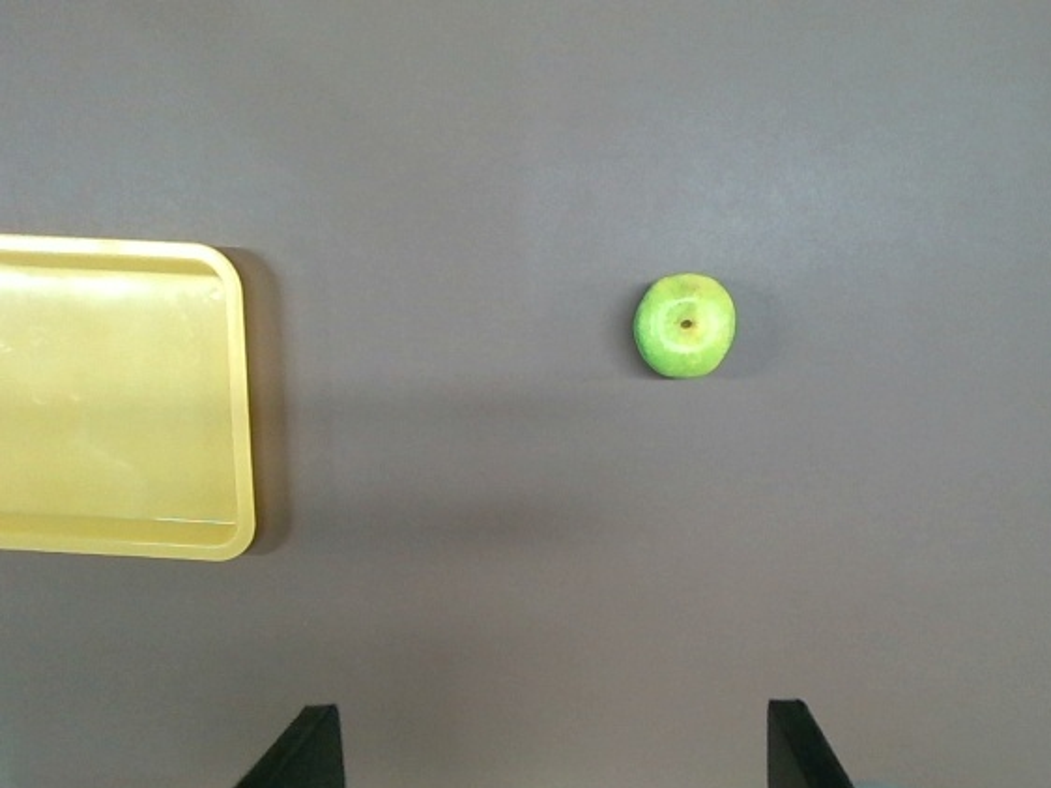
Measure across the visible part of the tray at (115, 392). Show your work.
Real size ≈ 26.0 cm
Opposite edges: (127, 242), (127, 554)
Apparent size = 554 - 242 = 312 px
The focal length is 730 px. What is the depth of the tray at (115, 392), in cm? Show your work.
Distance = focal length · real size / apparent size = 730 · 26.0 / 312 = 60.8 cm
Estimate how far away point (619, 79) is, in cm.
54.7
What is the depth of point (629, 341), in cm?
59.1
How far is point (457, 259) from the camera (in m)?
0.58
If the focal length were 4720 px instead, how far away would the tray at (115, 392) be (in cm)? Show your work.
Distance = focal length · real size / apparent size = 4720 · 26.0 / 312 = 393.3 cm
